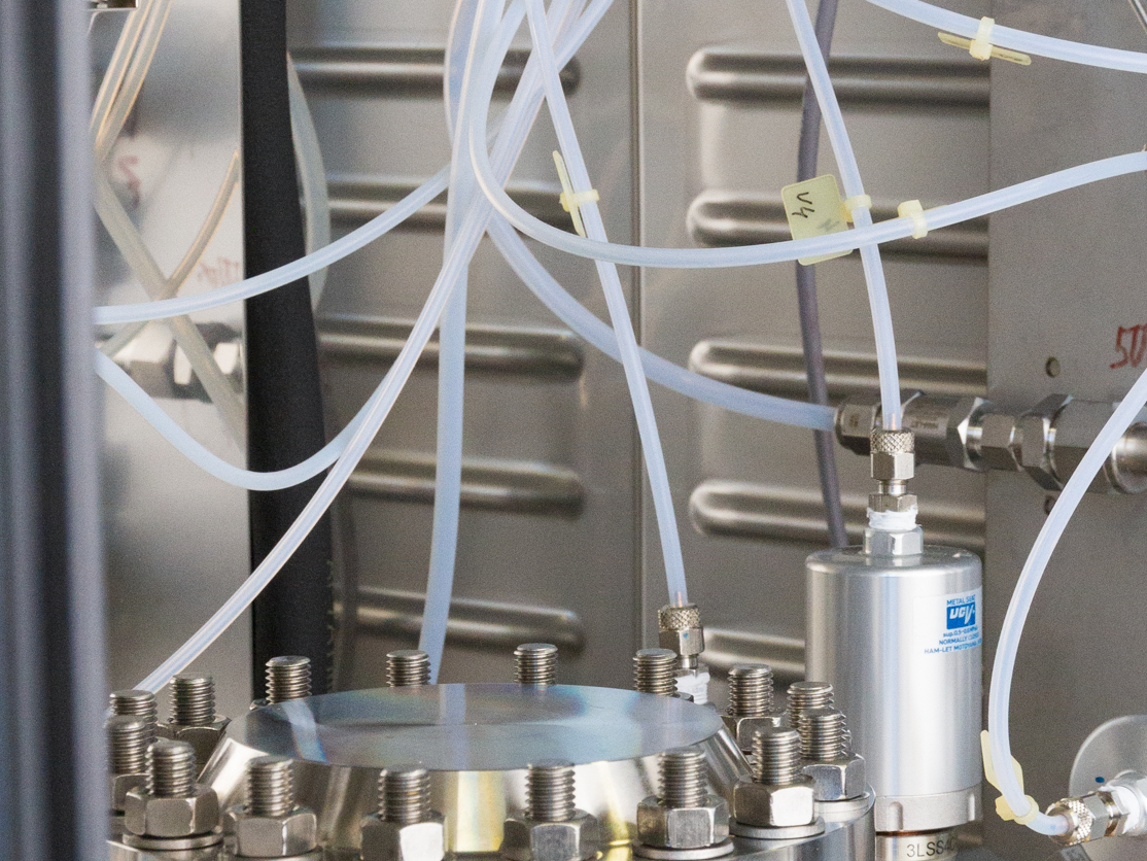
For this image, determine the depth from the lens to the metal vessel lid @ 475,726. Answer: Close to 89.1 centimetres.
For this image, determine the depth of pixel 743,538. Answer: Close to 118.5 centimetres.
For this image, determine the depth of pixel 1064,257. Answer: Close to 106.8 centimetres.
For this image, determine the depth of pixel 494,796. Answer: Close to 85.2 centimetres.
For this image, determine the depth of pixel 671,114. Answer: Close to 118.8 centimetres.
